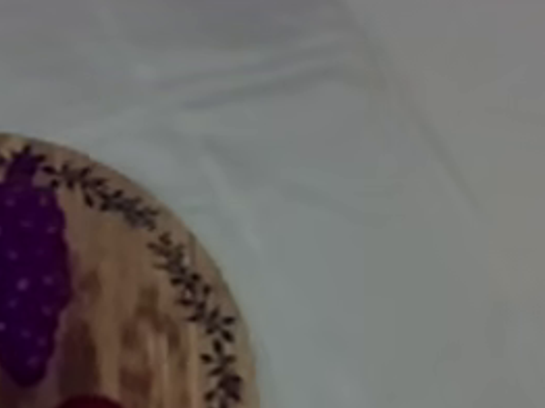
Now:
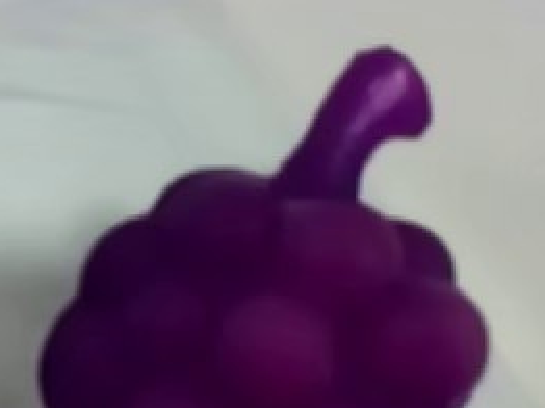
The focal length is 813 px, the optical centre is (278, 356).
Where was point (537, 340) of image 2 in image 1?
out of view
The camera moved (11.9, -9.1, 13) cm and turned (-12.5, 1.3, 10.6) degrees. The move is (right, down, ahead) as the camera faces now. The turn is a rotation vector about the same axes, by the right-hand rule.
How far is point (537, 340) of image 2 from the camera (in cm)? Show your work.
Same point in image 1: out of view, so can't triangulate
Estimated depth ≈ 45.1 cm
